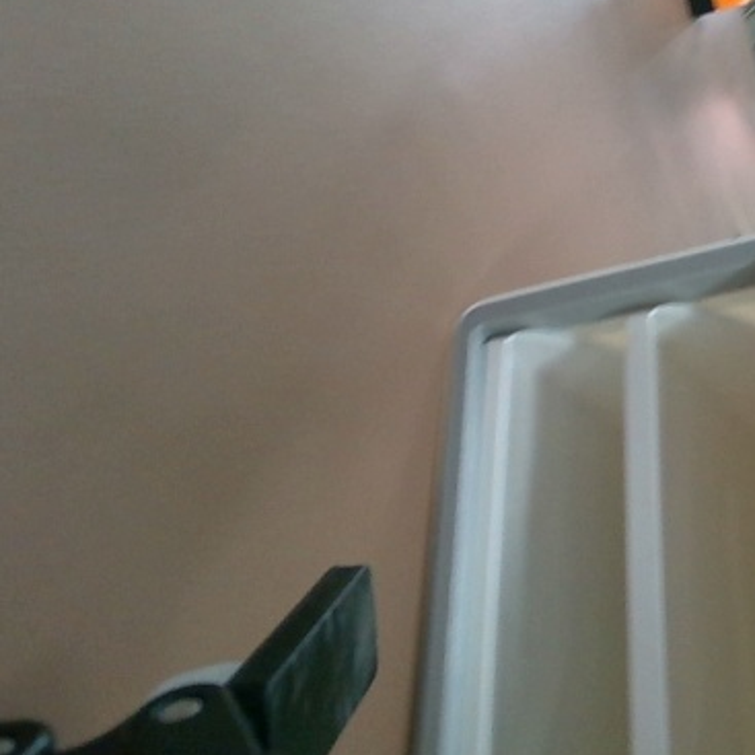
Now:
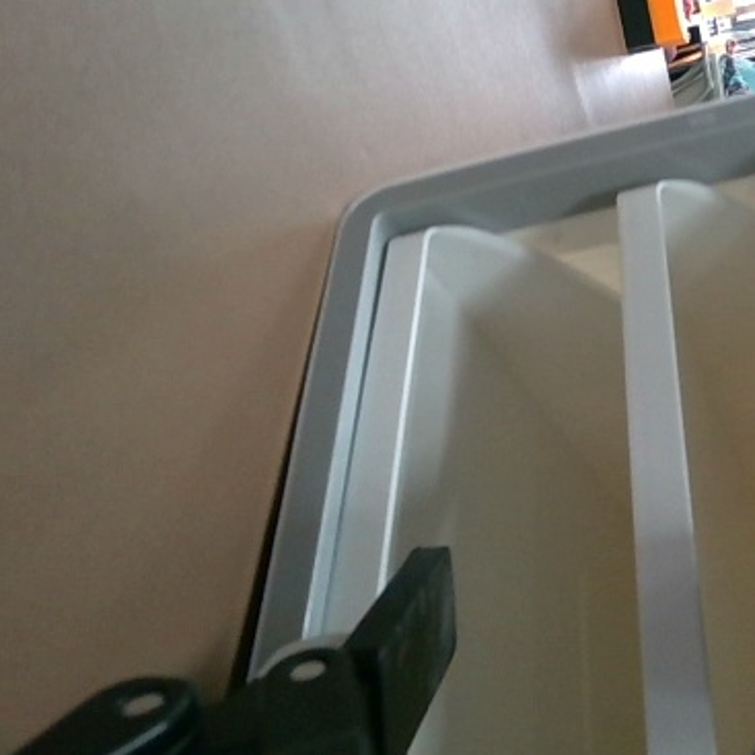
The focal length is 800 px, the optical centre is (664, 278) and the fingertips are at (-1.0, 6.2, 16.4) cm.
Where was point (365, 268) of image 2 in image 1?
[468, 373]
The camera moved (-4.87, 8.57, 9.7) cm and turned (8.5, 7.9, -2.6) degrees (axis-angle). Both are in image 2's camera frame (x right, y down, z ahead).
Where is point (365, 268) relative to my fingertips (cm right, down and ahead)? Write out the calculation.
Same point in image 1: (468, 373)
Lens distortion: small
Without the rotation = (468, 373) rotated by (-8.5, -7.9, 2.6) degrees = (331, 492)
Disparity in y = 492 - 268 = 224 px
Pixels from centre = 492 - 278 = 214 px
Depth = (focal length * move down - pixels from centre * move ahead) / disparity = (800 * 8.57 - 214 * 9.7) / 224 = (6856 - 2075.8) / 224 = 4780.2 / 224 = 21.3 cm
Right of the camera = (x - centre x) * depth / focal length = (365 - 664) * 21.3 / 800 = -8.0 cm
Down from the camera = (y - centre y) * depth / focal length = (268 - 278) * 21.3 / 800 = -0.3 cm
Offset = (right, down, depth) - fingertips = (-8.0, -0.3, 21.3) - (-1.0, 6.2, 16.4) = (-7.0, -6.5, 4.9) cm
Between the fingers? no
